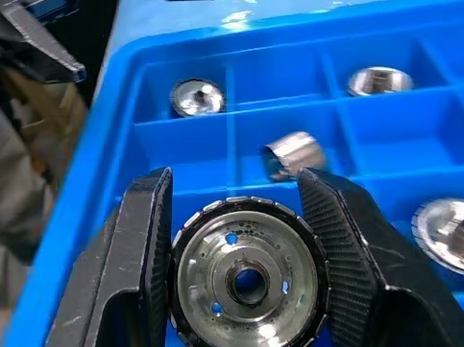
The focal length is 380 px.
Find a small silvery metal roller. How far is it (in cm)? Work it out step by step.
Location: (297, 150)
Edges: (265, 165), (320, 146)
Apparent size = √((320 − 265)² + (165 − 146)²) = 58 px
Actual size ≈ 2.8 cm
Depth = focal length × actual size / apparent size = 380 × 2.8 / 58 = 18.3 cm
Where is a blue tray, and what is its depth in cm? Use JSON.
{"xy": [423, 144], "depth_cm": 18.5}
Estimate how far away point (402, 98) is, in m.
0.176
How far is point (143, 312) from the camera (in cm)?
6.1
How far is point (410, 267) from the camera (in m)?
0.061
